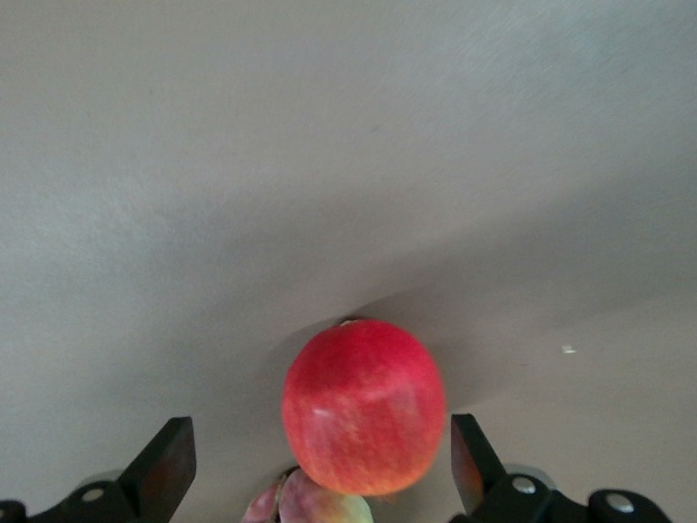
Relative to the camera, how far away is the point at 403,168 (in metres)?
0.212

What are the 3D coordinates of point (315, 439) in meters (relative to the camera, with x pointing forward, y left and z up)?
(0.180, 0.014, -0.074)

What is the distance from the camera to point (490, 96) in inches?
7.90

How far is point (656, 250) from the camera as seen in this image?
0.699 feet

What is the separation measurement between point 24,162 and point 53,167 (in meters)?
0.015

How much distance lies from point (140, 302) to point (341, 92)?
6.10 inches

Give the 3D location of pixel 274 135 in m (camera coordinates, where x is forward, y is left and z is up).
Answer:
(0.213, 0.036, 0.061)

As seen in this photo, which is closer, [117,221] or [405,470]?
[405,470]

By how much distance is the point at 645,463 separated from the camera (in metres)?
0.244

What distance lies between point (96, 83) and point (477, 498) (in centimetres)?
23.8

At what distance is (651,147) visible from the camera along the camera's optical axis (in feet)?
0.659

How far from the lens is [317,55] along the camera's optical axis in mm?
202

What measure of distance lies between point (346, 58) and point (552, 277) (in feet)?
0.484

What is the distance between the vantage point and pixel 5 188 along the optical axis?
0.228 meters

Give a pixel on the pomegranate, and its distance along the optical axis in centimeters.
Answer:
[363,407], 17.7 centimeters

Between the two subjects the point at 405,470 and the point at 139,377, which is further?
the point at 139,377

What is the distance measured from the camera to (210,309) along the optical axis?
238mm

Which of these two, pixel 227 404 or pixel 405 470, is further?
pixel 227 404
